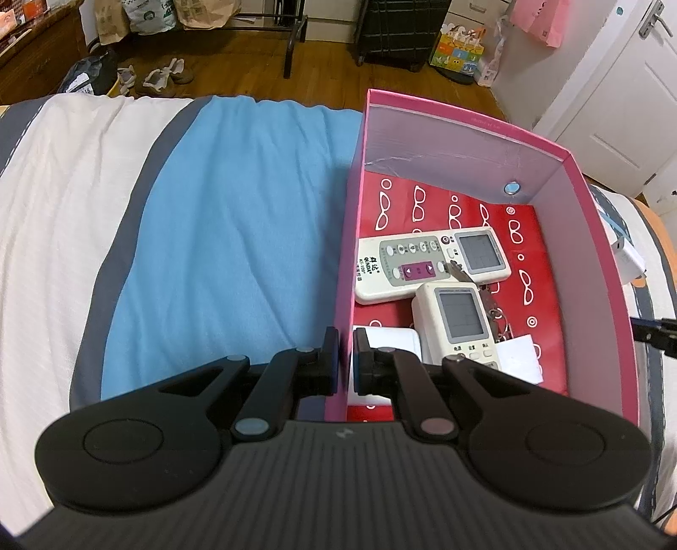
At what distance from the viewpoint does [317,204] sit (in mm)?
282

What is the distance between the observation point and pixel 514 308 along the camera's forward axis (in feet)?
0.785

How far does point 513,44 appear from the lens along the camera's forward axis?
3.669 feet

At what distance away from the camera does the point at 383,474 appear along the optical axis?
47mm

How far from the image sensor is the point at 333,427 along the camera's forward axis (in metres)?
0.060

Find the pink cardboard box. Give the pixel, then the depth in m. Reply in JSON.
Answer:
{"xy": [593, 253], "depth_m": 0.202}

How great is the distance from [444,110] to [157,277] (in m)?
0.265

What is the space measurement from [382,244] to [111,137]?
0.330m

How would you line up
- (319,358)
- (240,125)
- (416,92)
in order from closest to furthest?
(319,358), (240,125), (416,92)

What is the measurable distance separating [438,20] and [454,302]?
4.549 ft

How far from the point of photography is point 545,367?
8.38 inches

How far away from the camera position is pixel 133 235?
0.756ft

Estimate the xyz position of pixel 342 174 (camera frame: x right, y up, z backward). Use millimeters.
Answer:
(0, 87, -306)

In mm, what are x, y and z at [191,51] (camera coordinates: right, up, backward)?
(-685, 960, -1086)

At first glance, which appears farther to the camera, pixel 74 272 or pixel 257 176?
pixel 257 176

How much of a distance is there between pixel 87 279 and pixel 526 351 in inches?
14.10

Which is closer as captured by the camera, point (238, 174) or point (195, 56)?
point (238, 174)

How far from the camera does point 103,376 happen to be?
0.569 ft
